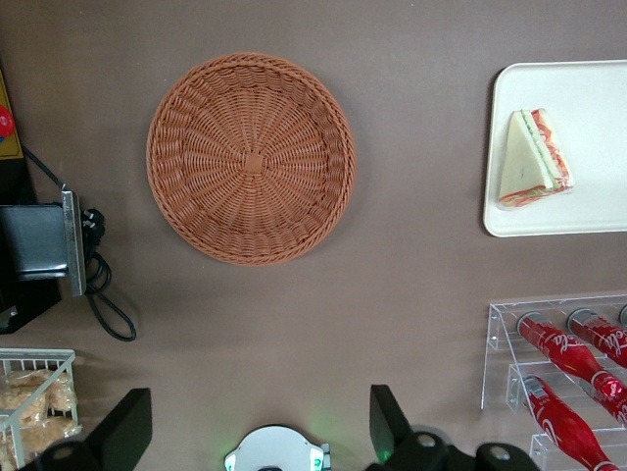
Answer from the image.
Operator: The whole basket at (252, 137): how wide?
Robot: 29.0 cm
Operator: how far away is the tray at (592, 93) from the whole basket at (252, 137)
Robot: 53.0 cm
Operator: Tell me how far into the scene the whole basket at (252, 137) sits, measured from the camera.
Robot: 56.2 cm
